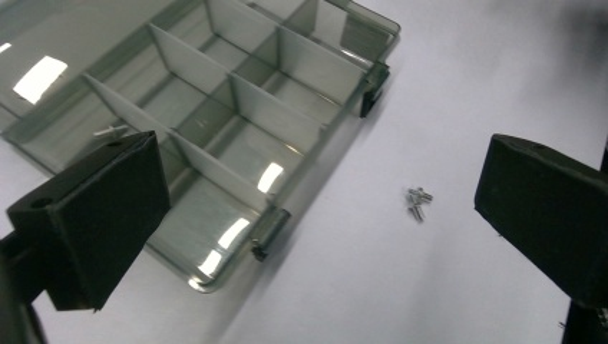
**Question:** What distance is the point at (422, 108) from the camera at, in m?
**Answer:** Roughly 0.233 metres from the viewpoint.

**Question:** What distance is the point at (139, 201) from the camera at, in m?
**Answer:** Roughly 0.074 metres from the viewpoint.

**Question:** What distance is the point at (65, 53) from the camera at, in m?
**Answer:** Roughly 0.222 metres from the viewpoint.

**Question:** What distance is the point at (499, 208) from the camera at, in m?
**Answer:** Roughly 0.079 metres from the viewpoint.

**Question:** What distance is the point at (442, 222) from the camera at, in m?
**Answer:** Roughly 0.197 metres from the viewpoint.

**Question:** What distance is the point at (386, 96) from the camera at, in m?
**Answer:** Roughly 0.234 metres from the viewpoint.

